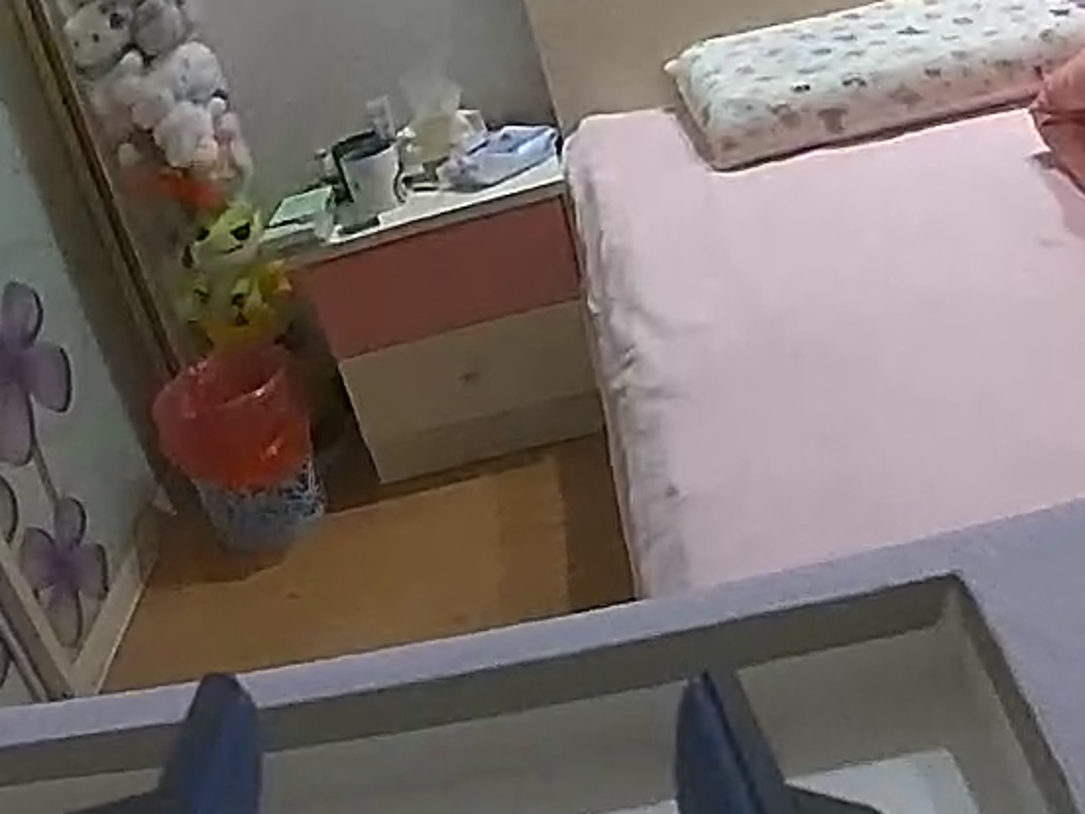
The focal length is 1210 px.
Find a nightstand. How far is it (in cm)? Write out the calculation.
Pixel: (455, 331)
Edge pixels: (418, 194), (485, 457)
Size in pixels = √((485 − 418)² + (457 − 194)²) = 271 px
Physical size ≈ 45.9 cm
Distance = focal length × physical size / size in pixels = 1210 × 45.9 / 271 = 204.9 cm
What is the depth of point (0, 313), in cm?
179.2
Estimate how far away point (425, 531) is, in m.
1.920
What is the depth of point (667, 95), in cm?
203.3
